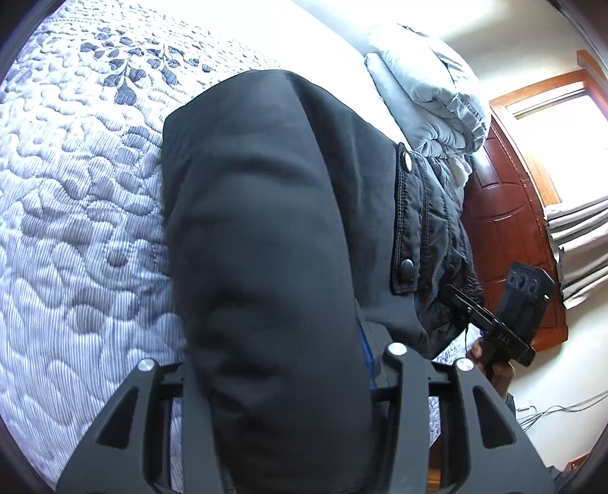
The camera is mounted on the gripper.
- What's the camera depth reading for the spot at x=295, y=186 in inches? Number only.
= 3.5
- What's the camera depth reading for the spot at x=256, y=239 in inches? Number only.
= 3.1
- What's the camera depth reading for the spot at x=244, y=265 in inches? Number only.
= 3.0
